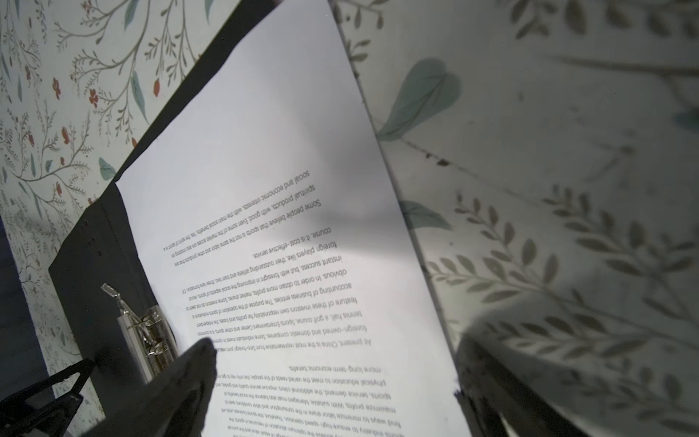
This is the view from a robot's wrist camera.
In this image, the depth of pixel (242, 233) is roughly fourteen centimetres.
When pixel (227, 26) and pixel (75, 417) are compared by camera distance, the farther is pixel (75, 417).
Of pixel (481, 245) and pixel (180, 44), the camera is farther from pixel (180, 44).
